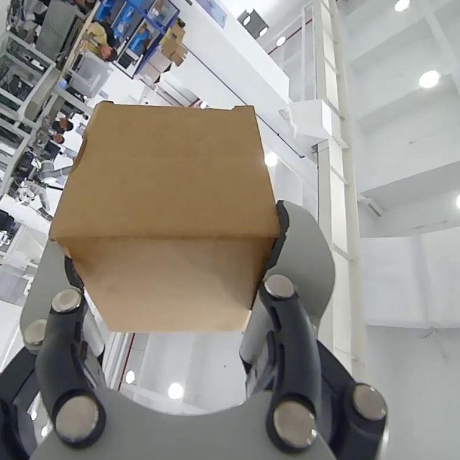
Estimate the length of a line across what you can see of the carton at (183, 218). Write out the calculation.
Real size ≈ 7.9 cm
Endpoints: (55, 216), (278, 221)
Size in pixels = √((278 − 55)² + (221 − 216)²) = 223 px
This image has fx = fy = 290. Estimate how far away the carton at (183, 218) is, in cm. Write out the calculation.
Depth = focal length × real size ÷ size in pixels = 290 × 7.9 ÷ 223 = 10.3 cm
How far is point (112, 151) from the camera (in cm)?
12.0
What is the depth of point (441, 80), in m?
3.83
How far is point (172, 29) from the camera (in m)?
4.16
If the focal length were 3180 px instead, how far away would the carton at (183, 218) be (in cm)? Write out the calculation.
Depth = focal length × real size ÷ size in pixels = 3180 × 7.9 ÷ 223 = 112.7 cm
